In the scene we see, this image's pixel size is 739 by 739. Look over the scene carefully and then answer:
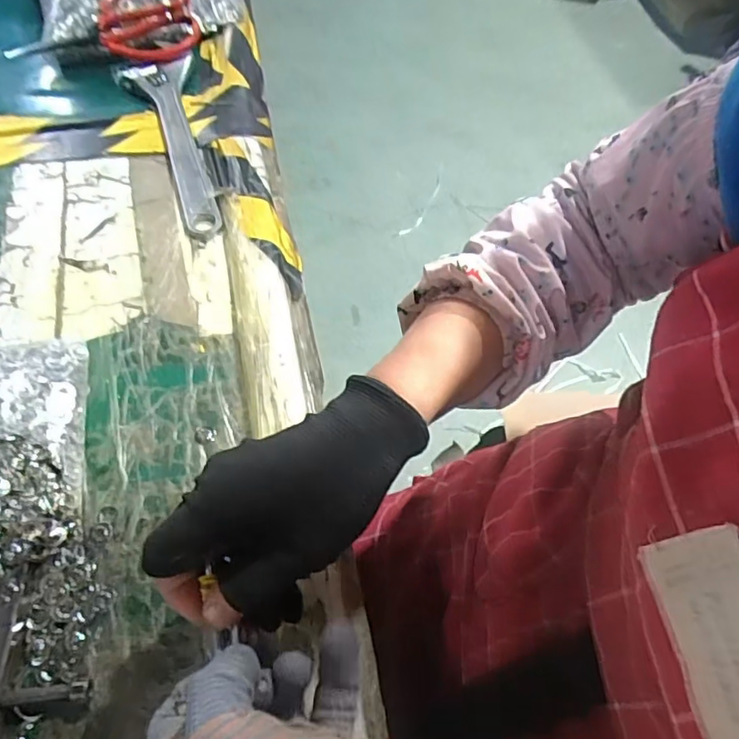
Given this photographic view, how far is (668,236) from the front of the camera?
280mm

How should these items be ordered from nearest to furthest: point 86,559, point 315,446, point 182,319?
point 315,446 → point 86,559 → point 182,319

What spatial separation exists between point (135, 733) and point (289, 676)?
105mm

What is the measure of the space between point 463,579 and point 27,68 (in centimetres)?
68.9

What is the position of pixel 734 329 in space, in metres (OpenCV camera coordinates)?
(0.138, -0.015, 0.212)

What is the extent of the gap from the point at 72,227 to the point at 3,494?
0.25 m

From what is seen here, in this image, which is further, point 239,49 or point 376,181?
point 376,181

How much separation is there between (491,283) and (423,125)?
1522 millimetres

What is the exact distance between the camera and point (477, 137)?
1.67 meters

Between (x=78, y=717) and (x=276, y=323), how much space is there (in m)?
0.26

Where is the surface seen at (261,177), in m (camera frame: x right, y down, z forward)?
(-0.098, -0.175, 0.512)

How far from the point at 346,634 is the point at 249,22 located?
27.02 inches

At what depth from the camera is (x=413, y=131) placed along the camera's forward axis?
1.64 m

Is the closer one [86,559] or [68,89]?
[86,559]

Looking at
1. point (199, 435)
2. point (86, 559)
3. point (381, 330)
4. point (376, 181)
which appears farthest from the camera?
point (376, 181)

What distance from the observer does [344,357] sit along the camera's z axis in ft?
4.12

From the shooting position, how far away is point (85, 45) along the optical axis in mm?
605

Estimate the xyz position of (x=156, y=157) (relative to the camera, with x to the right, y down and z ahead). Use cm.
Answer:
(-20.6, -20.5, 54.2)

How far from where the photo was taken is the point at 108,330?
1.411 feet

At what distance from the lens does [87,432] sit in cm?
38.5

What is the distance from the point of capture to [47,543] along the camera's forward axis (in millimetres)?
333

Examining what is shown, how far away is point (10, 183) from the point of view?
0.52 meters

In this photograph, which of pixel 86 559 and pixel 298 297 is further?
pixel 298 297
